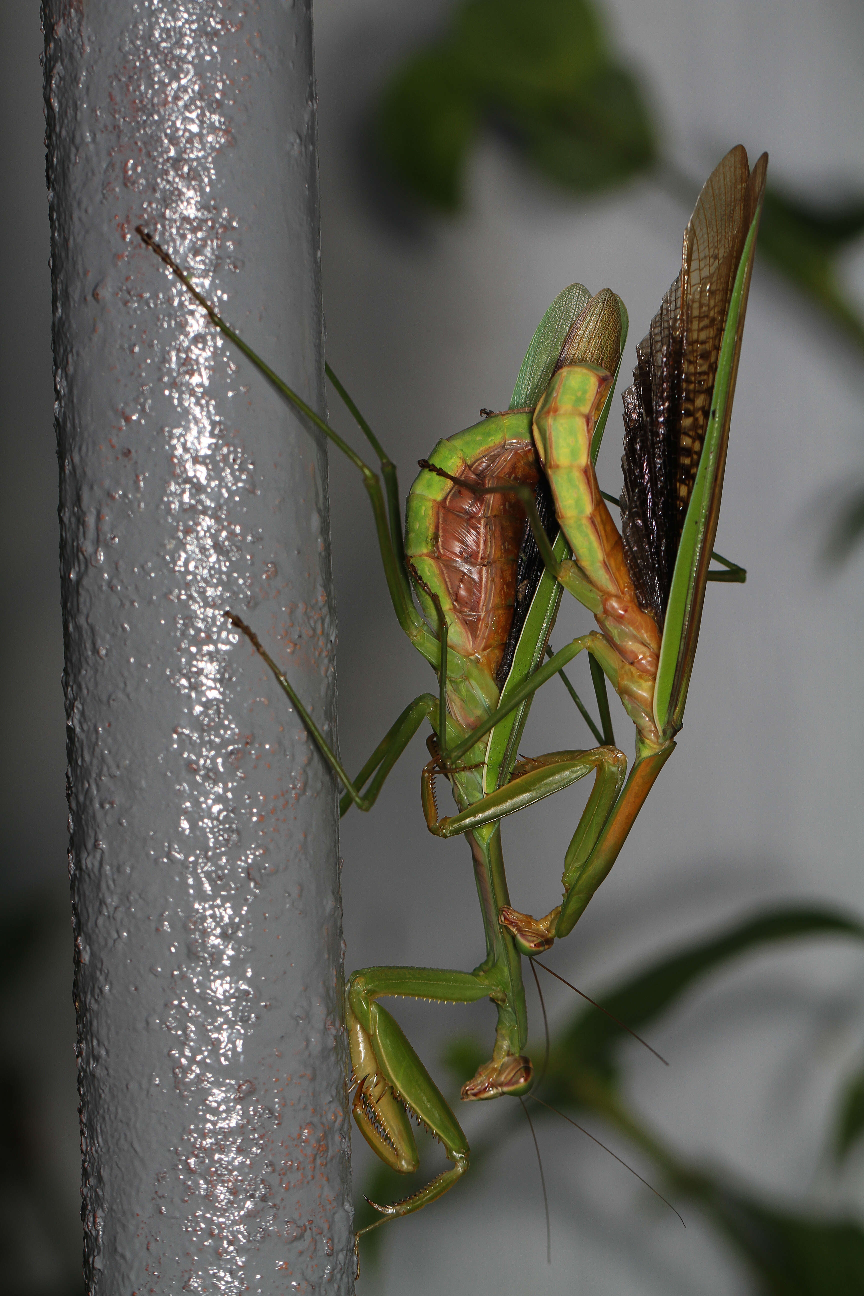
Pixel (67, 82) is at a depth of ninety-five millimetres.
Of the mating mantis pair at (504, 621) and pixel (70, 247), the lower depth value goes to pixel (70, 247).
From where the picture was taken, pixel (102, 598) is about ninety-six millimetres away.
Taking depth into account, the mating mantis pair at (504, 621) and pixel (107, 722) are fifty-two millimetres apart.
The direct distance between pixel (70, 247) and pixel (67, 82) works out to thirteen millimetres.
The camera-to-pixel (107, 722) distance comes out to ninety-six millimetres.
